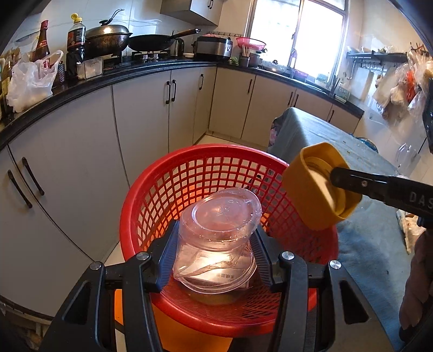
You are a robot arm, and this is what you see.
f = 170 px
### Does the spot at x=175, y=312 or the spot at x=246, y=62 sit farther from the camera?
Given the spot at x=175, y=312 and the spot at x=246, y=62, the farther one from the lens is the spot at x=246, y=62.

### Relative to the camera, is the spot at x=83, y=203 nearer than the spot at x=281, y=94? Answer yes or no.
yes

### Say the depth of the spot at x=187, y=178.
From where the picture was taken, the spot at x=187, y=178 is about 21.2 cm away.

### How far does the spot at x=149, y=67 lie from the point of view of this shot?
The spot at x=149, y=67 is at a depth of 53.7 cm.

### What distance separates the spot at x=175, y=312 from the spot at x=83, y=203?
The distance from the spot at x=175, y=312 to the spot at x=83, y=203 is 59.4 cm.

### How much distance separates the camera from the spot at x=217, y=142?
The spot at x=217, y=142 sits 164.0 cm from the camera.

### Work out how far the spot at x=187, y=178 is from the spot at x=246, y=62.
The distance from the spot at x=187, y=178 to the spot at x=246, y=62 is 145.8 cm.

